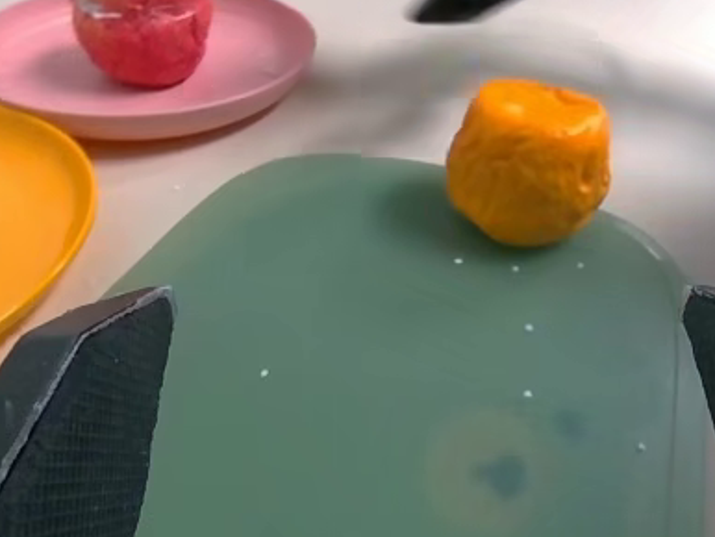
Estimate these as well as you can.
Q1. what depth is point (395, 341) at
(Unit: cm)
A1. Roughly 25.8 cm from the viewpoint.

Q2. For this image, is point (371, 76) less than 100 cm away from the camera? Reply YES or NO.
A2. YES

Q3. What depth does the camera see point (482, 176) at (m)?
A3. Roughly 0.284 m.

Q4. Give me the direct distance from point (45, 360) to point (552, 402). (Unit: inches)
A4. approx 7.7 in

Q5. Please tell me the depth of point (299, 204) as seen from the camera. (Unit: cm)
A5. Around 32.1 cm.

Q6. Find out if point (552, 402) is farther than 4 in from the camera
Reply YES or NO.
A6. YES

